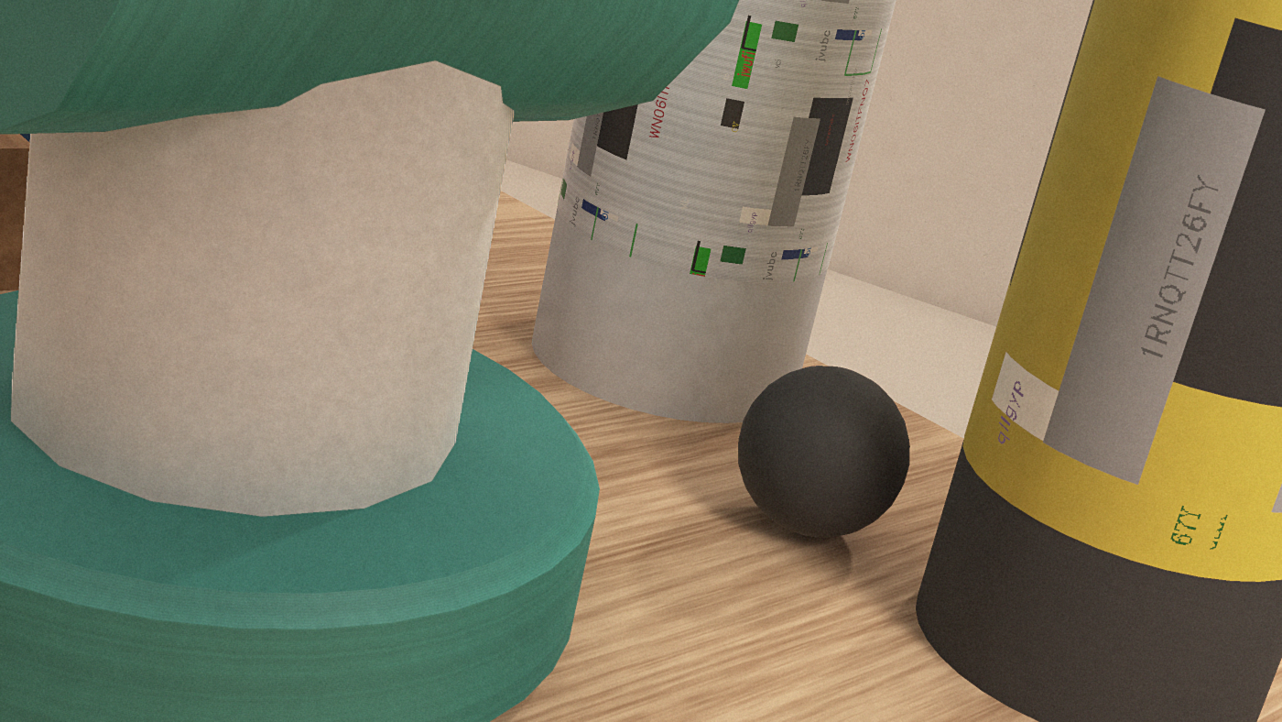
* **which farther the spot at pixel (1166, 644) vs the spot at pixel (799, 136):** spot at pixel (799, 136)
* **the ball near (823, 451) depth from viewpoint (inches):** 15.1
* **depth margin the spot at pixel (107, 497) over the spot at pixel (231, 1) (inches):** 2.0
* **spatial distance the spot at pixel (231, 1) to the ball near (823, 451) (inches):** 7.5
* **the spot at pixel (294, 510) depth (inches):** 11.6
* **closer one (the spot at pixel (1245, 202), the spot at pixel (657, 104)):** spot at pixel (1245, 202)
